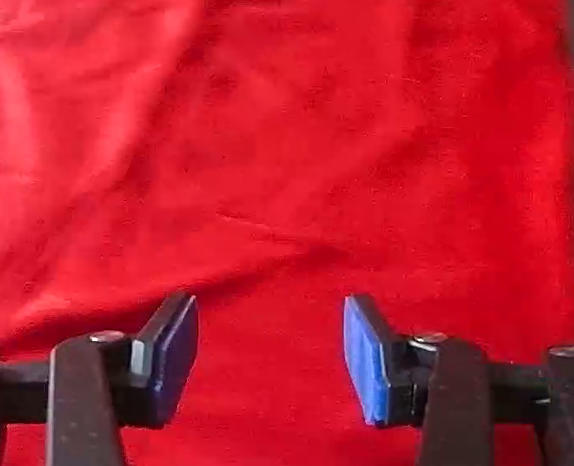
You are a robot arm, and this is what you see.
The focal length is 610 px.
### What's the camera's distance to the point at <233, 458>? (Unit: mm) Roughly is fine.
170

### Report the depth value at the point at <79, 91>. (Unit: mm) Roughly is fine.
259

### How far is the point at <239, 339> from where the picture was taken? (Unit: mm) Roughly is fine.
190

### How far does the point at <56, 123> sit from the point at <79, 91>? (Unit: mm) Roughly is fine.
19

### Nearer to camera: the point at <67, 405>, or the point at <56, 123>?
point at <67, 405>

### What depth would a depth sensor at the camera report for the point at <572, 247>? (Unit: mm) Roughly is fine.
191

